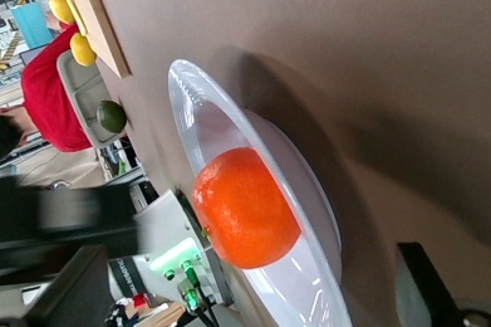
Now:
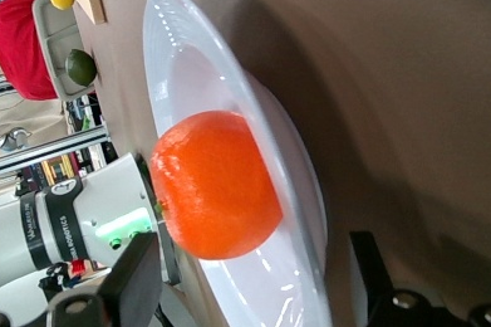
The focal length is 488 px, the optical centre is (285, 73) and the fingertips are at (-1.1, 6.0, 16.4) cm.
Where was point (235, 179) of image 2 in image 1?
[260, 202]
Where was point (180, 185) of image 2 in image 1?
[217, 212]
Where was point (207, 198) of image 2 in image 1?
[240, 219]
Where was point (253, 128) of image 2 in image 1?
[263, 163]
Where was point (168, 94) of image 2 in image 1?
[197, 140]
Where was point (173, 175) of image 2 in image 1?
[211, 205]
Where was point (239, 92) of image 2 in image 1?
[249, 137]
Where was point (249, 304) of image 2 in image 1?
[288, 301]
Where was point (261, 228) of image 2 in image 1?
[287, 238]
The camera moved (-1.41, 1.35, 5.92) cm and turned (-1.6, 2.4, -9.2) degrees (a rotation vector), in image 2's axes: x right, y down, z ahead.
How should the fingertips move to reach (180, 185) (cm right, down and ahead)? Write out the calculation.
Match in image 1: (217, 212)
Lens distortion: small
Without the rotation = (217, 212) rotated by (1.6, -2.4, 9.2) degrees = (176, 184)
Shift in x = 176 − 180 = -4 px, too small to triangulate
Depth by eye ≈ 19.8 cm
Right of the camera = (x − centre x) × depth / focal length = (180 − 285) × 19.8 / 488 = -4.3 cm
Down from the camera = (y − centre y) × depth / focal length = (185 − 73) × 19.8 / 488 = 4.5 cm
From the fingertips = (right, down, depth) − fingertips = (-4.3, 4.5, 19.8) − (-1.1, 6.0, 16.4) = (-3.2, -1.5, 3.4) cm
If I closed now, would that point be between the fingertips? no
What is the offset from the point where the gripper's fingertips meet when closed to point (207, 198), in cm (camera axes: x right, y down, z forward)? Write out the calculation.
Match in image 1: (240, 219)
Lens distortion: small
Without the rotation = (240, 219) rotated by (1.6, -2.4, 9.2) degrees = (198, 194)
Shift in x = 198 − 207 = -9 px, too small to triangulate
Depth by eye ≈ 19.3 cm
Right of the camera = (x − centre x) × depth / focal length = (207 − 285) × 19.3 / 488 = -3.1 cm
Down from the camera = (y − centre y) × depth / focal length = (198 − 73) × 19.3 / 488 = 4.9 cm
From the fingertips = (right, down, depth) − fingertips = (-3.1, 4.9, 19.3) − (-1.1, 6.0, 16.4) = (-2.0, -1.1, 2.9) cm
If I closed now, would that point be between the fingertips? no
